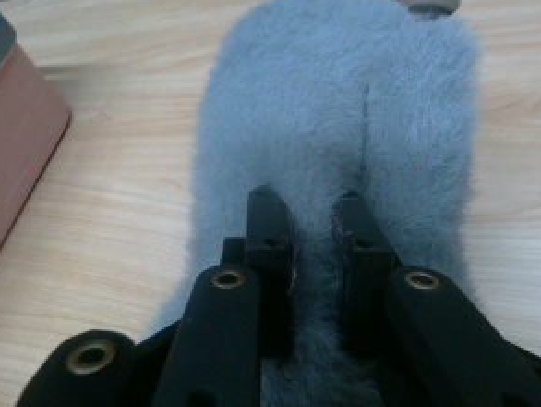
d_depth(point (x=492, y=280), point (x=115, y=341)) ... 13 centimeters
nearer the camera, point (x=408, y=202) or point (x=120, y=372) ... Point (x=120, y=372)
farther from viewpoint point (x=540, y=267) vs point (x=360, y=280) ... Point (x=540, y=267)
sensor-to-point (x=198, y=63) distance ... 33 centimeters
